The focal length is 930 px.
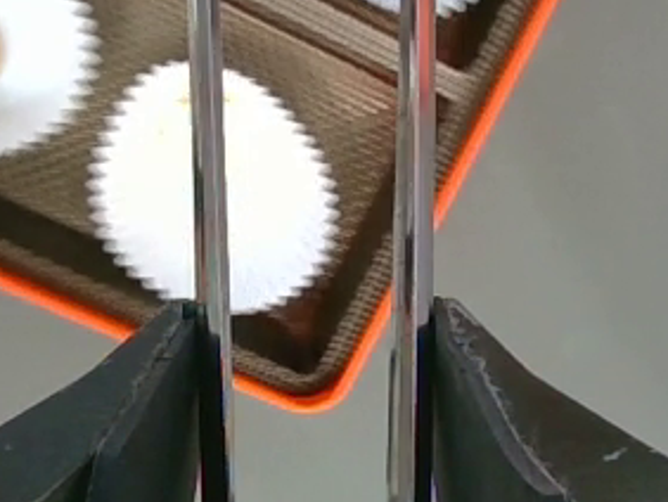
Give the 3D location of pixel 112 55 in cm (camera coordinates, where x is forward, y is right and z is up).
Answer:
(28.8, -7.0, 6.2)

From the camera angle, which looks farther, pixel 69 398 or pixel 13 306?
pixel 13 306

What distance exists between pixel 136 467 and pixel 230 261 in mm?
193

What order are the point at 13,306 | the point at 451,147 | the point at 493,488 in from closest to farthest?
the point at 493,488 < the point at 451,147 < the point at 13,306

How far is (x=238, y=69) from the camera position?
28.8 centimetres

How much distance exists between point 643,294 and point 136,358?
0.26 m

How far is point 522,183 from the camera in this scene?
32.5 cm

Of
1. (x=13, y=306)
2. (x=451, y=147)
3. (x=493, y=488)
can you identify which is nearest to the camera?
(x=493, y=488)

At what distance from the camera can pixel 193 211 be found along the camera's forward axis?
0.28 meters

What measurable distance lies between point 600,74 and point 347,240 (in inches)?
4.19

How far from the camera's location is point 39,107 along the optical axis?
0.28 metres

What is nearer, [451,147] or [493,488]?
[493,488]

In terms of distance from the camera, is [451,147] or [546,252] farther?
[546,252]

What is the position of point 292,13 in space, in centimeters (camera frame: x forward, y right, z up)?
(26.1, -1.2, 6.8)

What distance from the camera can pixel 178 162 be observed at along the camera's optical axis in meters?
0.28

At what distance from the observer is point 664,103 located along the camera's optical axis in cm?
32.3

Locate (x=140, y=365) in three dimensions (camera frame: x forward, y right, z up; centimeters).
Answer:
(11.3, -2.4, -1.4)

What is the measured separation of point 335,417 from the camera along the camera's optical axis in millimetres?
338

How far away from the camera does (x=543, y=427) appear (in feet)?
0.31

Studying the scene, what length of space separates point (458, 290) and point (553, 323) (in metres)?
0.04

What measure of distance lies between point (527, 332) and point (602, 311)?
0.094ft

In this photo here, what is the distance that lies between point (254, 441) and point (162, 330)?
0.21m

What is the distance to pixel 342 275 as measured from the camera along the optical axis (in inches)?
11.57
